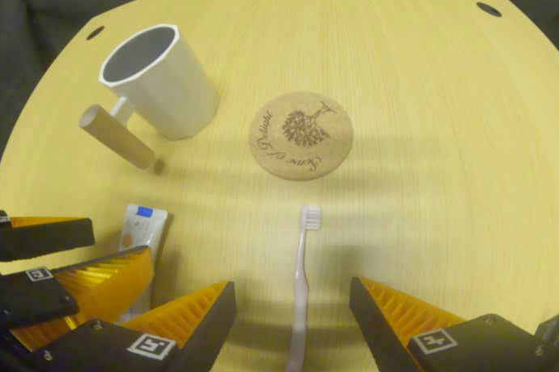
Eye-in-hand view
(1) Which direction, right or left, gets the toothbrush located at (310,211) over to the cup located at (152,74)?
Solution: left
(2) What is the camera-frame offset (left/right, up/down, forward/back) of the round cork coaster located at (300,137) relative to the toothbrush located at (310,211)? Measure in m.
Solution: left: 0.007, then up: 0.068, then forward: 0.027
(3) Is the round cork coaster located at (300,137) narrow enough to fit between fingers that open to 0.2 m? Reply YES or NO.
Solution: YES.
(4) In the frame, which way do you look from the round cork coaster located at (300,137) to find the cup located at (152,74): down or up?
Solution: up
